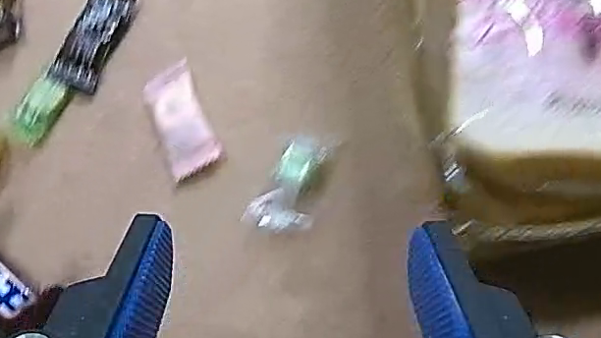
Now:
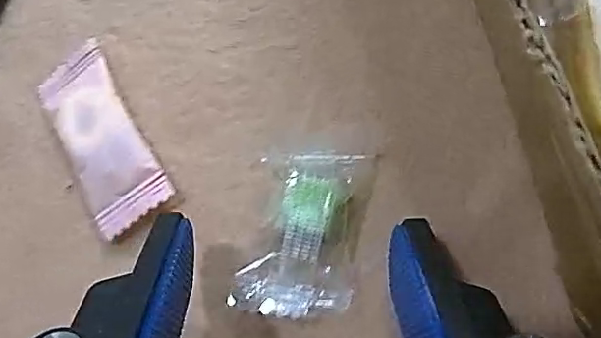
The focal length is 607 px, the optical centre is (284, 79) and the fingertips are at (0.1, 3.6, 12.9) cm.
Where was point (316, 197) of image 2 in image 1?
[300, 162]
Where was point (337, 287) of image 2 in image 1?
[307, 212]
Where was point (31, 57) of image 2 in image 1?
[139, 66]
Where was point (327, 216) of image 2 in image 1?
[304, 174]
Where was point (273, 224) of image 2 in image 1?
[274, 176]
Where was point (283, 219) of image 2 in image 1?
[280, 174]
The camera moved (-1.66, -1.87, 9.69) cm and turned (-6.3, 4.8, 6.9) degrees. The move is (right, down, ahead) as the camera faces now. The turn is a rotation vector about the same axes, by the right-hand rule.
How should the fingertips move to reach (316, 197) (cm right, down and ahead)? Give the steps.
In image 1: (300, 162)
Lens distortion: small
Corrected for the turn = (300, 162) rotated by (6.3, -4.8, -6.9) degrees = (255, 95)
Parallax in y = 95 - 197 = -102 px
Pixels from centre = 95 - 79 = 16 px
Depth = (focal length · move down - pixels from centre · move ahead) / parallax = (607 · (-1.87) - 16 · 9.69) / (-102) = (-1135.09 - 155.04) / (-102) = -1290.13 / (-102) = 12.6 cm
Right of the camera = (x - centre x) · depth / focal length = (316 - 284) · 12.6 / 607 = 0.7 cm
Down from the camera = (y - centre y) · depth / focal length = (197 - 79) · 12.6 / 607 = 2.4 cm
From the fingertips = (right, down, depth) - fingertips = (0.7, 2.4, 12.6) - (0.1, 3.6, 12.9) = (0.6, -1.2, -0.3) cm
Would closing now pinch that exact spot? maybe
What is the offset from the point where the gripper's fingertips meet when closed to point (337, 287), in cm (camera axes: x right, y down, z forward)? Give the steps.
In image 1: (307, 212)
Lens distortion: small
Corrected for the turn = (307, 212) rotated by (6.3, -4.8, -6.9) degrees = (268, 143)
Parallax in y = 143 - 287 = -144 px
Pixels from centre = 143 - 79 = 64 px
Depth = (focal length · move down - pixels from centre · move ahead) / parallax = (607 · (-1.87) - 64 · 9.69) / (-144) = (-1135.09 - 620.16) / (-144) = -1755.25 / (-144) = 12.2 cm
Right of the camera ≈ 1.1 cm
Down from the camera ≈ 4.4 cm
From the fingertips = (right, down, depth) - fingertips = (1.1, 4.4, 12.2) - (0.1, 3.6, 12.9) = (1.0, 0.8, -0.7) cm
Would closing now pinch that exact spot? yes
